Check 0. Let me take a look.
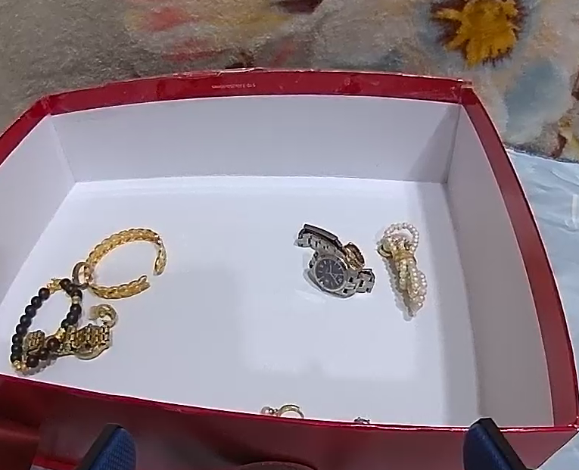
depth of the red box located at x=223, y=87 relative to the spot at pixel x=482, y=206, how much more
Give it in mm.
57

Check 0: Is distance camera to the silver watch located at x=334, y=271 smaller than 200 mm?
no

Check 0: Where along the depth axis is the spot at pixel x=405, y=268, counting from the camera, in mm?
274

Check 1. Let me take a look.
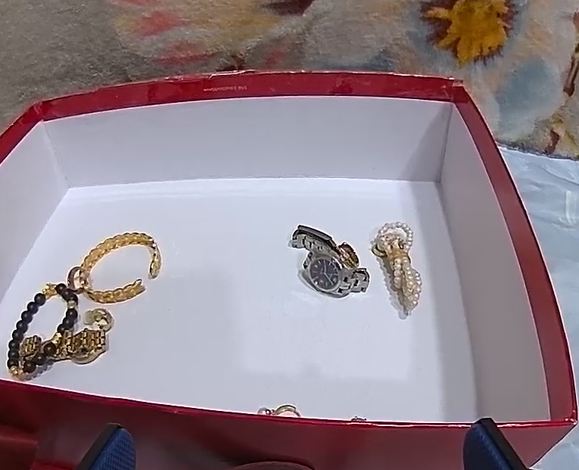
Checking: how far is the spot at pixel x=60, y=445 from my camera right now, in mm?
170

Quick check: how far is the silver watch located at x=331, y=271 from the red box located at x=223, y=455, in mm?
151

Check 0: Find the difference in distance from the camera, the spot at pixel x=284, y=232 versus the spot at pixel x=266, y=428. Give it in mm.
185

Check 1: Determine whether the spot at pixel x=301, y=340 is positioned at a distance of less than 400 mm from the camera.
yes

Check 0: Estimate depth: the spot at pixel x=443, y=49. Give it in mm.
317

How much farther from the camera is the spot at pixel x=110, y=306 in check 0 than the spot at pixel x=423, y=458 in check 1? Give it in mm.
136

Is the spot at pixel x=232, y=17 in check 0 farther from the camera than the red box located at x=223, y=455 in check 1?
yes

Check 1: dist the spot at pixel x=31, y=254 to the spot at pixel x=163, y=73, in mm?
173

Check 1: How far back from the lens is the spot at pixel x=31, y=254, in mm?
327

